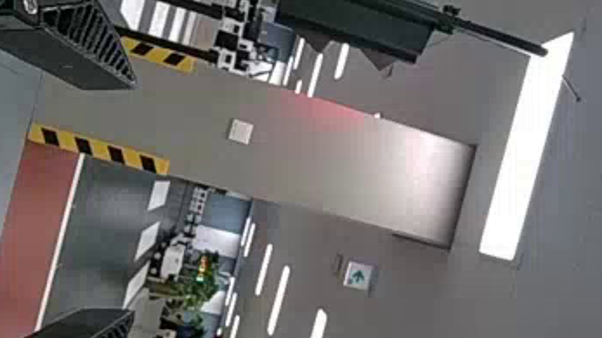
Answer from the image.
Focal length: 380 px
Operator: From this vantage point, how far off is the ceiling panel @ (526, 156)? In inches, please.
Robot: Approx. 78.0 in.
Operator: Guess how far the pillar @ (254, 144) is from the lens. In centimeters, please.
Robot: Approx. 220.9 cm.
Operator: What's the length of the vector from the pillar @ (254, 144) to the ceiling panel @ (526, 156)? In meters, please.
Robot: Approx. 1.480 m.
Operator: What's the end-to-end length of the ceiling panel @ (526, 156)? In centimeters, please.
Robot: Approx. 120.1 cm.
